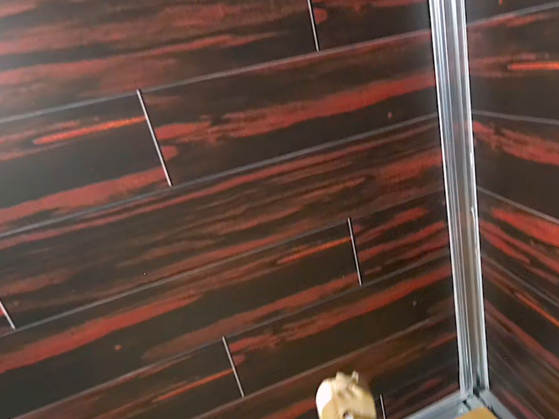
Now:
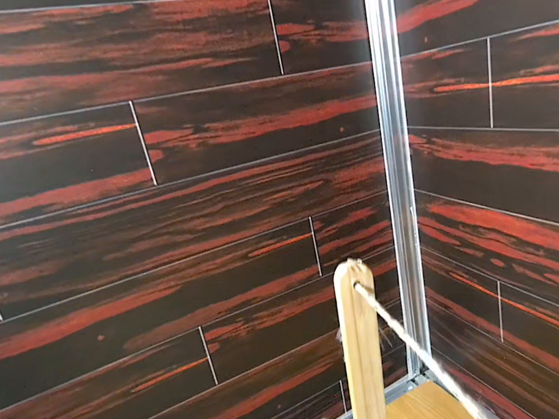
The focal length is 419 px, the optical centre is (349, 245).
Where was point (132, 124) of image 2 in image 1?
[141, 117]
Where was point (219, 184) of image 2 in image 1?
[243, 183]
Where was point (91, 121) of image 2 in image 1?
[95, 115]
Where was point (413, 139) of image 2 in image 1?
[478, 127]
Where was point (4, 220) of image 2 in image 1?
[8, 226]
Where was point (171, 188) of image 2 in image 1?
[188, 189]
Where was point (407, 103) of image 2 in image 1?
[473, 82]
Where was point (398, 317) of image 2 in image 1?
[450, 329]
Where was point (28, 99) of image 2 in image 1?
[24, 93]
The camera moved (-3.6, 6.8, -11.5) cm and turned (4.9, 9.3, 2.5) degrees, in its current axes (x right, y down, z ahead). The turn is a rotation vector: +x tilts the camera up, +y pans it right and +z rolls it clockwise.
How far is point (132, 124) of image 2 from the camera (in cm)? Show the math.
Same point in image 1: (141, 117)
Lens distortion: small, but non-square pixels can throw off triangulation
Depth ≈ 59.3 cm
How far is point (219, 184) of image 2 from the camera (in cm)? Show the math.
Same point in image 1: (243, 183)
Lens distortion: small
With the camera's turn undone = (243, 183) rotated by (-4.9, -9.3, -2.5) degrees = (166, 223)
Disparity in x = 166 - 219 = -53 px
Pixels from centre = 166 - 349 = -183 px
Depth = (focal length · move right - pixels from centre · move ahead) / disparity = (419 · (-3.6) - (-183) · (-11.5)) / (-53) = (-1508.4 - 2104.5) / (-53) = -3612.9 / (-53) = 68.2 cm
